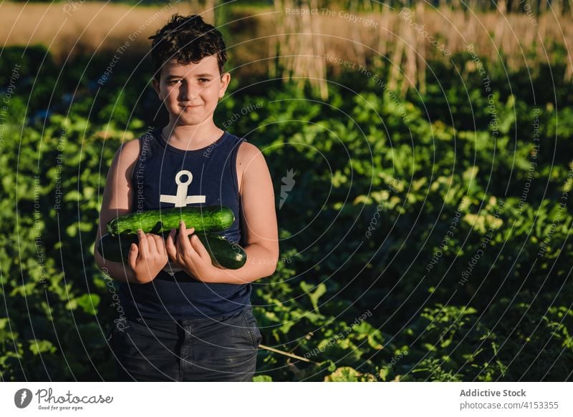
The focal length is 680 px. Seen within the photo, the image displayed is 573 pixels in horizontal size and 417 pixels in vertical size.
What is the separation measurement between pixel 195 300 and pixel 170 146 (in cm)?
70

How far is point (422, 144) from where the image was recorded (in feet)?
32.8

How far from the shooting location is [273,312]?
5.42 meters

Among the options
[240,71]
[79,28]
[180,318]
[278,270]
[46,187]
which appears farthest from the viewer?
[79,28]

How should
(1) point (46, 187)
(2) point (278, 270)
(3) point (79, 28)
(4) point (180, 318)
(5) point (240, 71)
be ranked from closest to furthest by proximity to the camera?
(4) point (180, 318) < (2) point (278, 270) < (1) point (46, 187) < (5) point (240, 71) < (3) point (79, 28)

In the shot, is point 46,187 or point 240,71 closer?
point 46,187

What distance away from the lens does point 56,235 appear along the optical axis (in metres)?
8.25

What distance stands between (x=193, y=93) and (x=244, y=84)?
13545 mm

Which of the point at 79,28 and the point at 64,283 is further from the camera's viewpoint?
the point at 79,28

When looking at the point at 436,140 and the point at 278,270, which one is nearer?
the point at 278,270

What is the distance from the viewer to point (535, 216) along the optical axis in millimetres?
6844

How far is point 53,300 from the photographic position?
255 inches

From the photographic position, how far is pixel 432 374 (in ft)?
15.9

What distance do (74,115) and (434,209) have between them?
8.71m

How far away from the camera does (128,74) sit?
2016cm

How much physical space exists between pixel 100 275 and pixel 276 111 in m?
5.59

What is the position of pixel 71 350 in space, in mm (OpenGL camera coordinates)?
(-1762, -1161, -5551)

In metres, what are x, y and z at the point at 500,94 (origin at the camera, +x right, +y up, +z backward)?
(4.61, 2.46, -14.62)

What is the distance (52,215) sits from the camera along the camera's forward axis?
876 cm

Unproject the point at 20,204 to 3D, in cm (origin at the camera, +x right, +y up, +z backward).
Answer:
(-375, 6, -956)

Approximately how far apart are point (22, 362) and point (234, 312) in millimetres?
2972

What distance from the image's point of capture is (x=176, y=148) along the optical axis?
3.01 metres

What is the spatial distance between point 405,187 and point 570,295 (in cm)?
281
